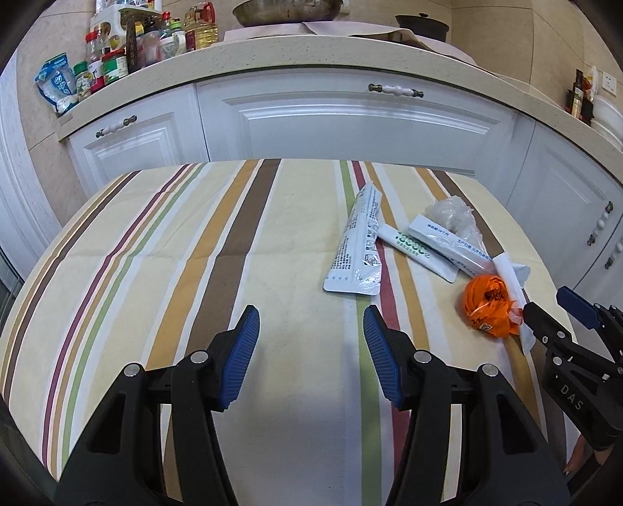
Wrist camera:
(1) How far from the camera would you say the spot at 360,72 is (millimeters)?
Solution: 352 millimeters
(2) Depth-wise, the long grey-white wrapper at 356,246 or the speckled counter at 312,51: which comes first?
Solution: the long grey-white wrapper
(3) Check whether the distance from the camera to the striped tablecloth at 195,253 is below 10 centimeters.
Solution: no
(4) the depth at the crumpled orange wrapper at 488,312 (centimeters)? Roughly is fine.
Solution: 14 centimeters
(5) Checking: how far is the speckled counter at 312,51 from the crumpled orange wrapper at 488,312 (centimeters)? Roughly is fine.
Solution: 45 centimeters
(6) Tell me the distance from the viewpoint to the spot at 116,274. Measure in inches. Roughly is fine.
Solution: 8 inches
